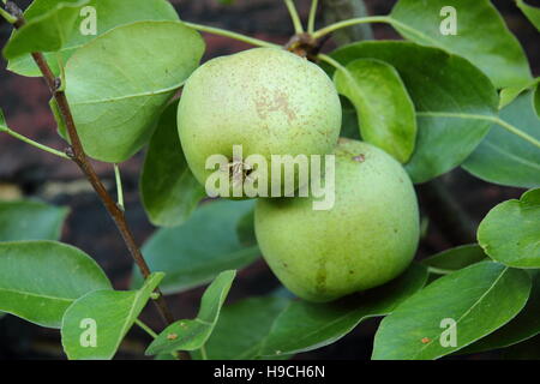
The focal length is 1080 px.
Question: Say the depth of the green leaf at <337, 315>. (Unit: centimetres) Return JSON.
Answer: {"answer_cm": 43.5}

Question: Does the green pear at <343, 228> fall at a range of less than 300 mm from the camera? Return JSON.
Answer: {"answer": false}

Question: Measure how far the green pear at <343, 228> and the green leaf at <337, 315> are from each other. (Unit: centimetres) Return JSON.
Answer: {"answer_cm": 4.9}

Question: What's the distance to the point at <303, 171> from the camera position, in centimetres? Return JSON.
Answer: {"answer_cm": 38.7}

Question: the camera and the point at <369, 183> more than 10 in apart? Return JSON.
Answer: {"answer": true}

